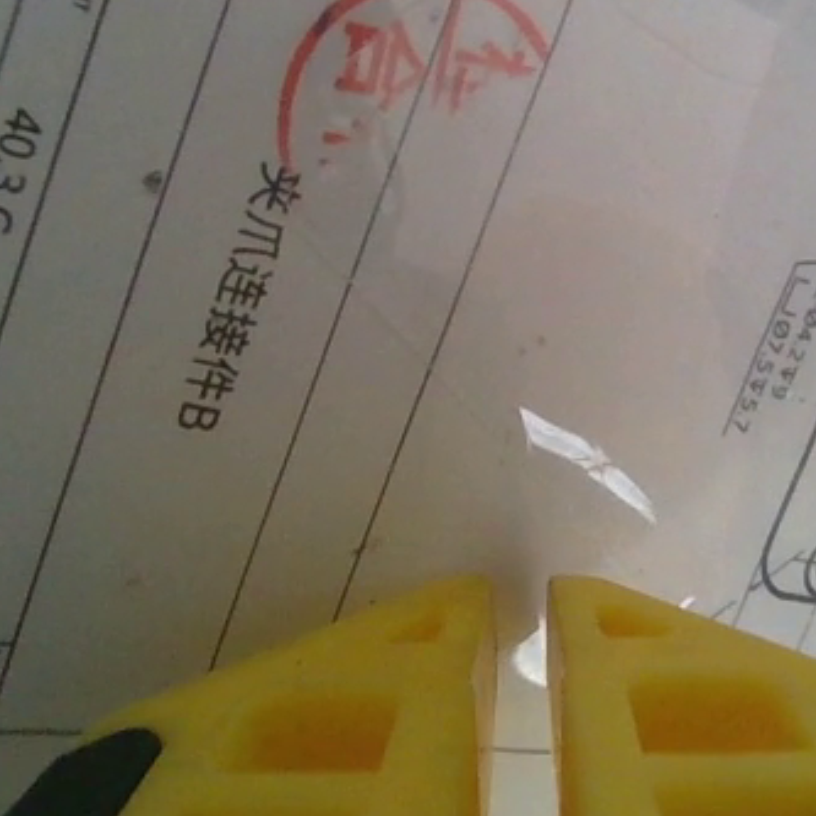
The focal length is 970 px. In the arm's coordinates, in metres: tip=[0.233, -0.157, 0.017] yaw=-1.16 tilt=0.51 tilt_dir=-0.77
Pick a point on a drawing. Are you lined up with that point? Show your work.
Drawing: at (699, 47)
Spot straight below the gripper: (519, 624)
Gap right in the picture: about 0.018 m
Gap up in the picture: about 0.053 m
Picture right, in the arm's axes = (cos(yaw), sin(yaw)) = (cos(-1.16), sin(-1.16)) = (0.399, -0.917)
Picture up, in the arm's axes = (-sin(yaw), cos(yaw)) = (0.917, 0.399)
Move = gap right * picture right + gap up * picture up = 0.018 * (0.399, -0.917) + 0.053 * (0.917, 0.399) = (0.056, 0.005) m
Target = tip + move = (0.233, -0.157) + (0.056, 0.005) = (0.289, -0.152) m
Distance to move = sqrt(0.056^2 + 0.005^2) = 0.056 m
Lined up (within 0.02 m)? 0.056 >= 0.02, so no
